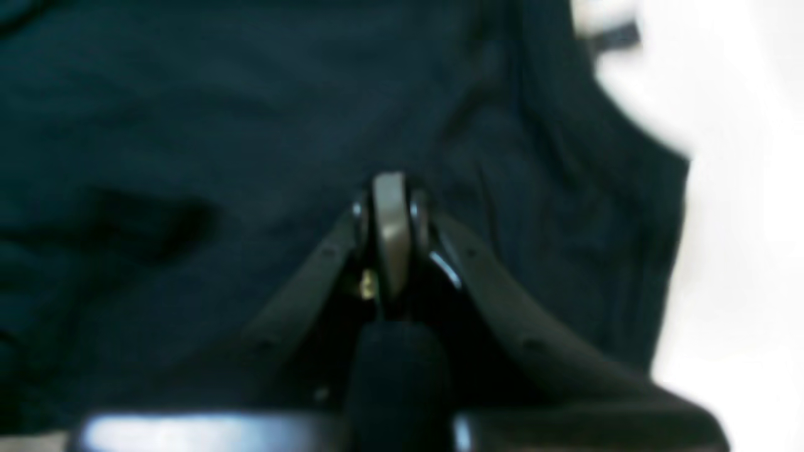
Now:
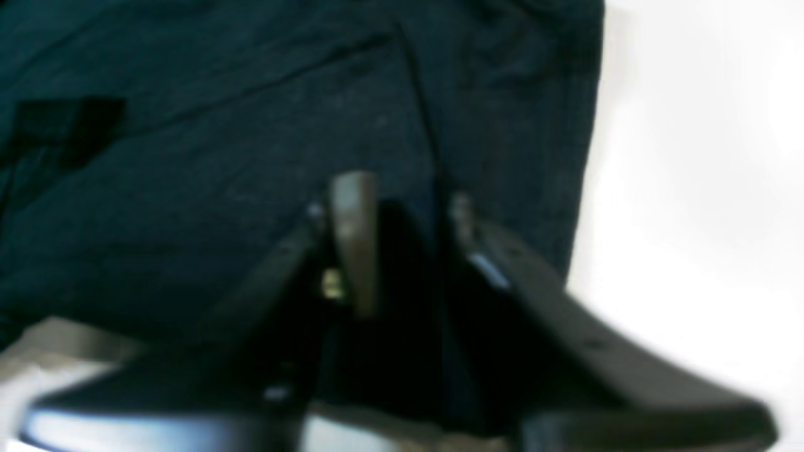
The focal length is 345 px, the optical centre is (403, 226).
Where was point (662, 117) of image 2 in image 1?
[700, 314]
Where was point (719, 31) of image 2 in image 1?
[759, 239]
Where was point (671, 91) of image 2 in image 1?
[710, 290]
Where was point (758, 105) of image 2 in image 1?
[788, 318]
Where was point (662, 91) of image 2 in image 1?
[702, 288]
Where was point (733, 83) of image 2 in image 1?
[767, 292]
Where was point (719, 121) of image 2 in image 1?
[752, 328]
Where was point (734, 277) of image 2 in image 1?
out of view
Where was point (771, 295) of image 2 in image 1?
out of view
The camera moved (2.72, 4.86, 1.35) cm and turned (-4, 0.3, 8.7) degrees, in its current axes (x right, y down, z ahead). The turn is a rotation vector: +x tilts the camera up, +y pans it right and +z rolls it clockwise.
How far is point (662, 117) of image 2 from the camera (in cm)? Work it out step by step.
Match in image 1: (700, 314)
Lens distortion: small
Without the rotation = (700, 314) rotated by (4, -0.3, -8.7) degrees = (702, 244)
Parallax in y = 244 - 117 = 127 px
Pixels from centre = 244 - 226 = 18 px
Depth = (focal length * move down - pixels from centre * move ahead) / parallax = (345 * 4.86 - 18 * 1.35) / 127 = (1676.7 - 24.3) / 127 = 1652.4 / 127 = 13.0 cm
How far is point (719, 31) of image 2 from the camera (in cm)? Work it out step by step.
Match in image 1: (759, 239)
Lens distortion: small
Without the rotation = (759, 239) rotated by (4, -0.3, -8.7) degrees = (753, 161)
Parallax in y = 161 - 31 = 130 px
Pixels from centre = 161 - 226 = -65 px
Depth = (focal length * move down - pixels from centre * move ahead) / parallax = (345 * 4.86 - (-65) * 1.35) / 130 = (1676.7 - (-87.75)) / 130 = 1764.45 / 130 = 13.6 cm
